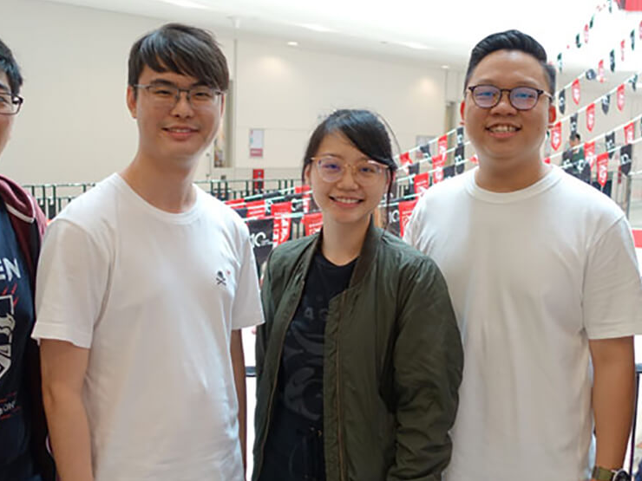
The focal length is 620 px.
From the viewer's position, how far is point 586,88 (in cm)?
1493

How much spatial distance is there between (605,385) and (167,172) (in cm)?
106

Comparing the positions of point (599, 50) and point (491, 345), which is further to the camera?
point (599, 50)

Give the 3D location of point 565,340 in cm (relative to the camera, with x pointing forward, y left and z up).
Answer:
(137, -54, -22)

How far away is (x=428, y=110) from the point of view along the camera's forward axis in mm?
13445

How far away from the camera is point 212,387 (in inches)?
52.0

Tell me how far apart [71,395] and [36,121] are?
310 inches

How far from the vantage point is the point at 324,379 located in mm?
1321

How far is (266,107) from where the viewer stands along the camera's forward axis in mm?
10788

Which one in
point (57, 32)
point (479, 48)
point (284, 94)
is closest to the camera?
point (479, 48)

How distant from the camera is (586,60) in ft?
36.4

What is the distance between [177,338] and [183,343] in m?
0.02

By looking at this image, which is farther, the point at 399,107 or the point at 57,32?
the point at 399,107

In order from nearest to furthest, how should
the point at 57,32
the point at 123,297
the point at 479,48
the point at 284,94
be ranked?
the point at 123,297, the point at 479,48, the point at 57,32, the point at 284,94

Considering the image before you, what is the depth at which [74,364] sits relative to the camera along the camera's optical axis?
1.18 metres

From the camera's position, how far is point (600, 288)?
4.42 feet

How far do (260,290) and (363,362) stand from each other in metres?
0.40

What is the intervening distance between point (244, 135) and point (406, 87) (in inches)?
163

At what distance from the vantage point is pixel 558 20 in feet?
27.1

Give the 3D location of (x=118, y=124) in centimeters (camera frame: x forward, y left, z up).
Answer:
(885, 287, 165)

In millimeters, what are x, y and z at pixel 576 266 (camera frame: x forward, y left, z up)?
(1361, -563, -57)

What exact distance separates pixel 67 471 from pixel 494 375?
90 cm

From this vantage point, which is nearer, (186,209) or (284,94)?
(186,209)
